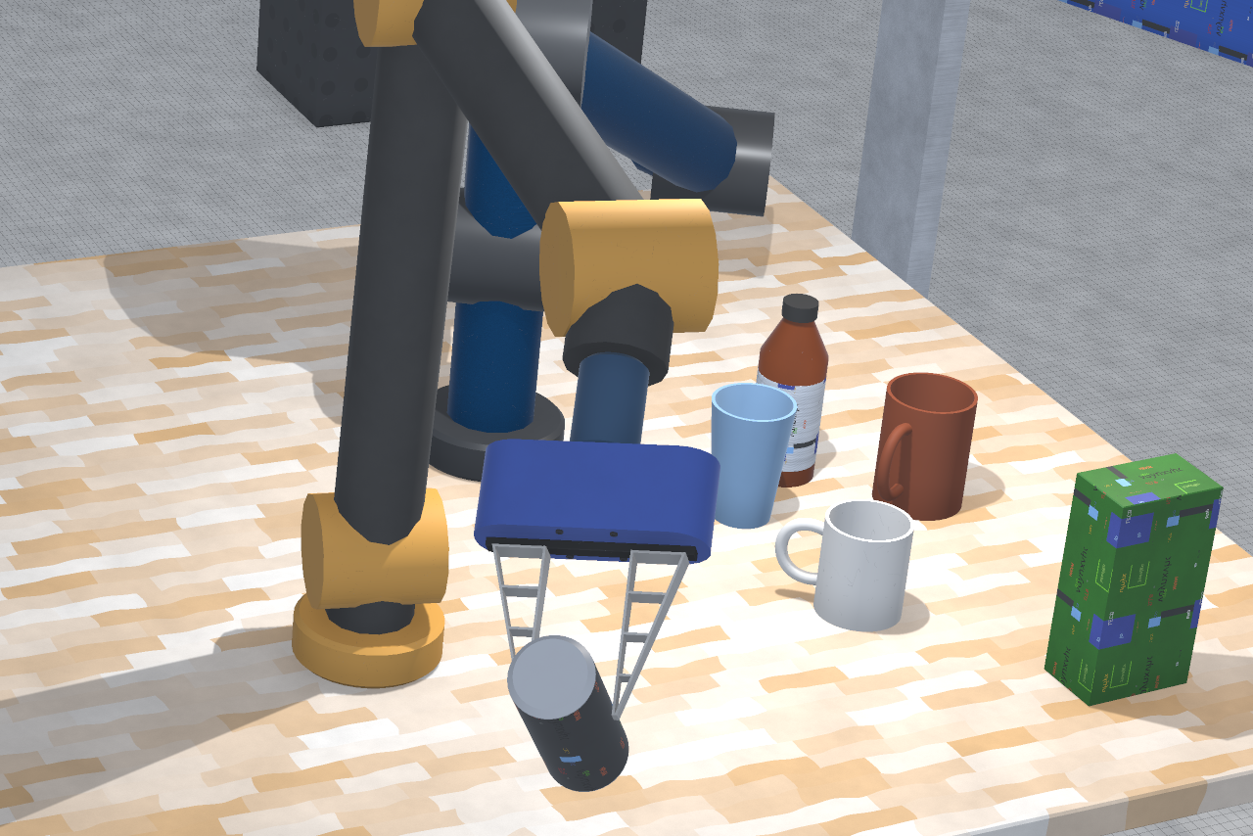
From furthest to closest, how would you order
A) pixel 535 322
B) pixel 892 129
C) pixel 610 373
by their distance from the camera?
pixel 892 129 → pixel 535 322 → pixel 610 373

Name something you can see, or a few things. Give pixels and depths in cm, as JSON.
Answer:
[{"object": "can", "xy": [568, 713], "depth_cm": 214.9}]

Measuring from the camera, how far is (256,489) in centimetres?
299.8

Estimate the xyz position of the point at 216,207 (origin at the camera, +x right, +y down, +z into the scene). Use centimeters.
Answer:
(-62.7, -32.3, 561.8)

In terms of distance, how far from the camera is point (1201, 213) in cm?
595.7

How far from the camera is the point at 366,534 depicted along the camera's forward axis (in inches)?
106.22

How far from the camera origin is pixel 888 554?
2855 millimetres

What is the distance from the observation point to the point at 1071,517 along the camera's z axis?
9.164 ft

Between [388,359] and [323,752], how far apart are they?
290 millimetres

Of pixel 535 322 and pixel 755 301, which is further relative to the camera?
pixel 755 301

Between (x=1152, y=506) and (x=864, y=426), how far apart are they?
49.7 centimetres

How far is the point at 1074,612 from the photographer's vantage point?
2.809 meters

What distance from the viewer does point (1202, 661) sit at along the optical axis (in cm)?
289.1

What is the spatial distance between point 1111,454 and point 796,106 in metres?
3.066

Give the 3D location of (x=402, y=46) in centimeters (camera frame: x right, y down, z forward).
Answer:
(-15.1, -25.1, 248.0)

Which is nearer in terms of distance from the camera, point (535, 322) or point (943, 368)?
point (535, 322)

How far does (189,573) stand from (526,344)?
35.4cm

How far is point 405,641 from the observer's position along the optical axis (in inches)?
107.68
